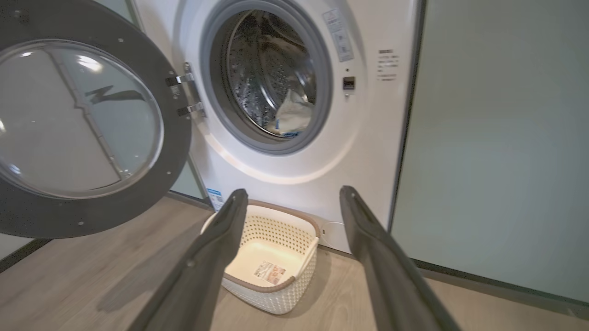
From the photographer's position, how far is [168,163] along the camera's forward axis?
0.561m

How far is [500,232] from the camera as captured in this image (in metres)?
0.405

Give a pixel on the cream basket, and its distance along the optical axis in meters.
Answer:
[276,294], 0.439 meters

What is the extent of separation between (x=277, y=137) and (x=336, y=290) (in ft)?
1.438

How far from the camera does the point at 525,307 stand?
48.3cm

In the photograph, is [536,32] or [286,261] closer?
[536,32]

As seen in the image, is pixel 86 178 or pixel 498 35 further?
pixel 86 178

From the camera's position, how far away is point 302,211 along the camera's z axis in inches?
24.44

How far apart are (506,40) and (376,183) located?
0.295 m

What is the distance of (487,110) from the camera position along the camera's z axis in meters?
0.320

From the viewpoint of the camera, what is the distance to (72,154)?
421 millimetres

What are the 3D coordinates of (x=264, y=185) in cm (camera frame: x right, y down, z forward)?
(-8.0, 5.9, 64.1)

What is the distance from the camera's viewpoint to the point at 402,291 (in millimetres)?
62

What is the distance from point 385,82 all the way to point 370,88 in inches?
0.99

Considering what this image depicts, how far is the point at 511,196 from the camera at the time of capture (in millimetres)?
364

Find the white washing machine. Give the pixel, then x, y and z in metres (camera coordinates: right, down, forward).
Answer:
(363, 151), at (0.139, -0.025, 0.443)

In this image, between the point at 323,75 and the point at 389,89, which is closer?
the point at 389,89

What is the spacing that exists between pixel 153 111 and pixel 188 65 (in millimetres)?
140

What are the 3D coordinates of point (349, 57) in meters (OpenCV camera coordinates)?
(0.096, -0.182, 0.380)
